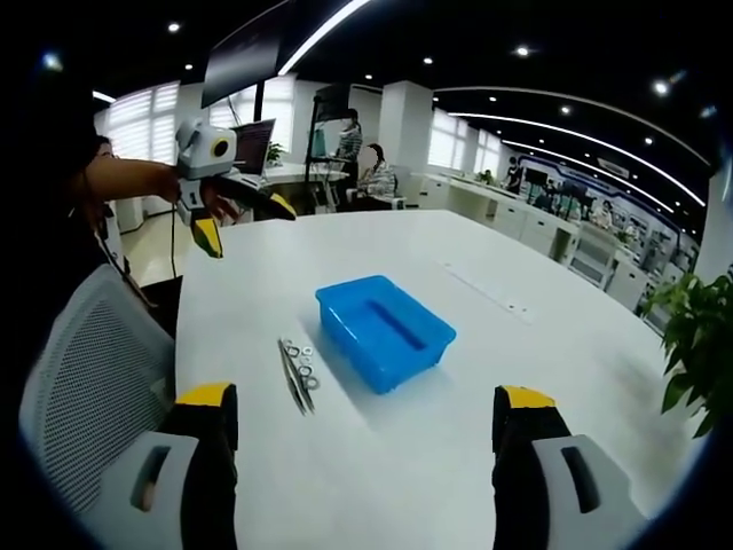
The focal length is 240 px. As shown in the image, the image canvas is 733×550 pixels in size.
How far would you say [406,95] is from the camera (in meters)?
3.298

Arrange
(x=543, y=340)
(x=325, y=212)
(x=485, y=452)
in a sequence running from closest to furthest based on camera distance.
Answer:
(x=485, y=452) < (x=543, y=340) < (x=325, y=212)

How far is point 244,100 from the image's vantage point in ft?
9.470

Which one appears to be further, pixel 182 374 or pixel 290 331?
pixel 290 331

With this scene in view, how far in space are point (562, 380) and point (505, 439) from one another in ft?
1.140

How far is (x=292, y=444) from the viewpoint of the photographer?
0.190 metres

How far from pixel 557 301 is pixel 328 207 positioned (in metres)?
2.355

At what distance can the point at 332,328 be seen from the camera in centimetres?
32.2

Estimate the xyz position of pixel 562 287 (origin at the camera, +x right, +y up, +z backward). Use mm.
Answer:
(619, -24, -591)

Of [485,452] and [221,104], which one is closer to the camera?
[485,452]

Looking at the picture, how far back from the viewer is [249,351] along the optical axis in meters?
0.287

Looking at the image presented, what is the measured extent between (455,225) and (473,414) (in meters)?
0.891

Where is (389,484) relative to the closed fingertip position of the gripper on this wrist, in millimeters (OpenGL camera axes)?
(15, -128, -39)

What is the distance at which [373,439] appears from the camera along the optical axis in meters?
0.208

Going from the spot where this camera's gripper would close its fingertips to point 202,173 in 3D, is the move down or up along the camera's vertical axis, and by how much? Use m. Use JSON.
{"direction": "up", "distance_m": 0.195}

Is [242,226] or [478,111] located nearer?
[242,226]

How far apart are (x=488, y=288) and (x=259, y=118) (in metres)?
1.050

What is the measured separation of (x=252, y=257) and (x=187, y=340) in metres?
0.284

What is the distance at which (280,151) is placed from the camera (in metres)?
2.807

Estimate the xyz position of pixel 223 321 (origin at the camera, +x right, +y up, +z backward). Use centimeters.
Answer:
(-22.6, -6.5, -32.5)

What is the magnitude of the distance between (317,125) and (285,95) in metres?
2.619

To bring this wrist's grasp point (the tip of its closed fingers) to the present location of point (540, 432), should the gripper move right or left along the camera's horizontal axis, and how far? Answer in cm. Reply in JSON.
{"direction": "right", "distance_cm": 6.1}

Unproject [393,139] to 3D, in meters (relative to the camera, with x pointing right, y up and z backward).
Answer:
(0.433, 2.499, -3.781)

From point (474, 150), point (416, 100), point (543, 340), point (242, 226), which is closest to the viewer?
point (543, 340)

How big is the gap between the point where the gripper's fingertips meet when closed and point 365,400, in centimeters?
14.7

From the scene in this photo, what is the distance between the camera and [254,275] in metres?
0.454

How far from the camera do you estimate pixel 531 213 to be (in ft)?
6.702
